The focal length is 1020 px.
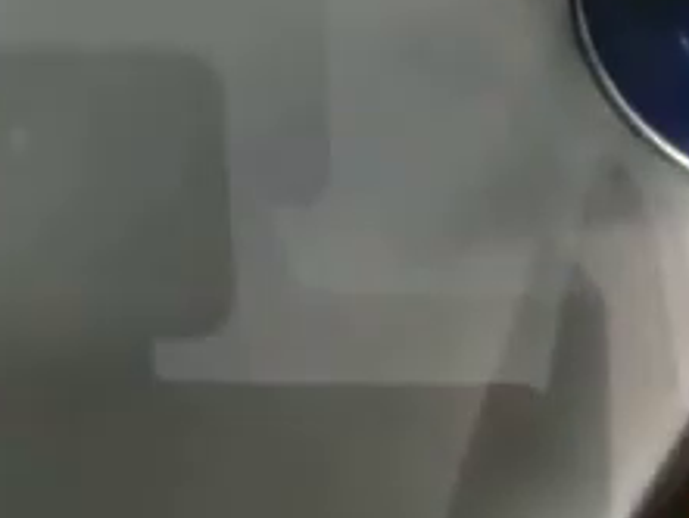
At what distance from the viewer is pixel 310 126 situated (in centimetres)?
15.7

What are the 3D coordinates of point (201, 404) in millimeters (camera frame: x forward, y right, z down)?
(145, -21, 21)

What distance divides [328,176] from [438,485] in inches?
1.87

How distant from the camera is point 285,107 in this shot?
15.8 centimetres

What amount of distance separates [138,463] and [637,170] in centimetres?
8.6

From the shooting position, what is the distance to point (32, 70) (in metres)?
0.156

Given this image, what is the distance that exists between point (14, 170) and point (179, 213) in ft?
0.086

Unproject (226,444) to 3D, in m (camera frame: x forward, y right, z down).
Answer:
(0.144, -0.017, 0.026)

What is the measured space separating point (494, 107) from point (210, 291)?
0.172 feet

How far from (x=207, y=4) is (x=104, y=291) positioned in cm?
4.9

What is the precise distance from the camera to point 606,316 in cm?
15.3

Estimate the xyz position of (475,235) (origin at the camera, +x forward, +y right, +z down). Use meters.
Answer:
(0.154, 0.019, -0.003)

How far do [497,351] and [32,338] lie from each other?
0.219 ft

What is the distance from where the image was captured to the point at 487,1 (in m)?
0.165

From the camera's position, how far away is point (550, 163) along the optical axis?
0.158 metres

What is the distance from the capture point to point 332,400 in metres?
0.146

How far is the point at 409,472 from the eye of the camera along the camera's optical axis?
145mm

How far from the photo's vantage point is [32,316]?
14.6cm
